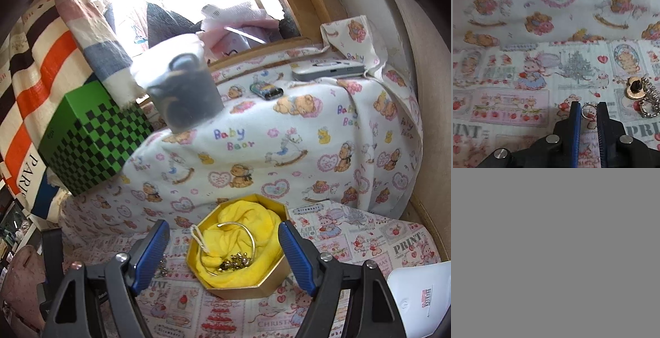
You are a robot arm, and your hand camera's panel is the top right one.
| distance from the dark stone @ (635, 88) to pixel (572, 13) | 95 millimeters |
| range to pixel (659, 69) | 153 millimeters |
| the dark stone @ (635, 88) z-depth | 145 millimeters |
